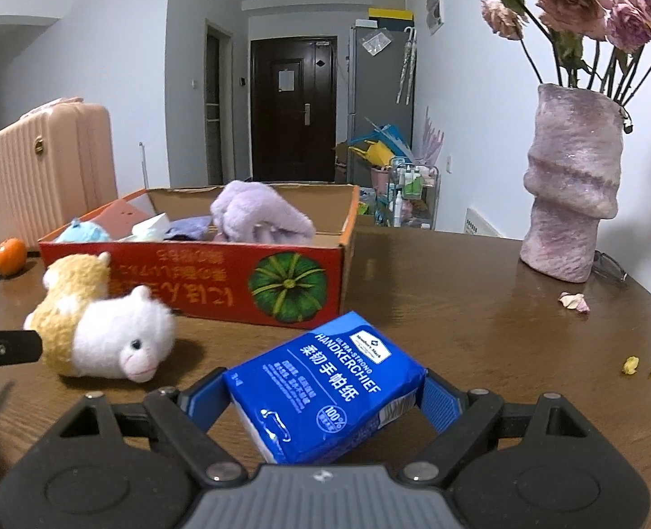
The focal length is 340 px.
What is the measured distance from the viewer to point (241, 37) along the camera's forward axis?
360.1 centimetres

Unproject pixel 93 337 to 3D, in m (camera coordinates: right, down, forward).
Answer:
(-0.150, 0.043, 0.175)

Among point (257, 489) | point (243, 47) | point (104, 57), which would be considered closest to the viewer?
point (257, 489)

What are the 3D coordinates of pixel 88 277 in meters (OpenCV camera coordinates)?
(-0.179, 0.005, 0.207)

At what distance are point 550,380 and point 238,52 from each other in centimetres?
456.5

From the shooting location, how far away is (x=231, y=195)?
268 mm

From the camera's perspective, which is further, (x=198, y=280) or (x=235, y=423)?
(x=198, y=280)

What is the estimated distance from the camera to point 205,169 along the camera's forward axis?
3220 mm

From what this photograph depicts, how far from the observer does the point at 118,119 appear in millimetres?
2269

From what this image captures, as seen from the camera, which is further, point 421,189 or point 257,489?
point 421,189

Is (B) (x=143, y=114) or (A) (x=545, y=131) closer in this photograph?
(A) (x=545, y=131)

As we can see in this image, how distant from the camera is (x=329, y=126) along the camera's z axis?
14.171ft

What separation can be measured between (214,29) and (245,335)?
152.35 inches

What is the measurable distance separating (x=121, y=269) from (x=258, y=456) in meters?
0.201

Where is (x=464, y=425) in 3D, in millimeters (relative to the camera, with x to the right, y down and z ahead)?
(34, 38, 70)

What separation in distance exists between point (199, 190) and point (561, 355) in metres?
0.476

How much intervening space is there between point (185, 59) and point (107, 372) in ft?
10.347

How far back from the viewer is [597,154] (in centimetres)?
26.9

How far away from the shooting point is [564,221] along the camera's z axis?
0.329 meters

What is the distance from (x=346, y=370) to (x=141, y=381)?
14.3 cm

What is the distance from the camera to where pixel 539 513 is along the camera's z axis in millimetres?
35

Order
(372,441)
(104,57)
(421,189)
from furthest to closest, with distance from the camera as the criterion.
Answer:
(104,57) > (421,189) > (372,441)

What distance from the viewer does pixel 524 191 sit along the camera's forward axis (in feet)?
2.743
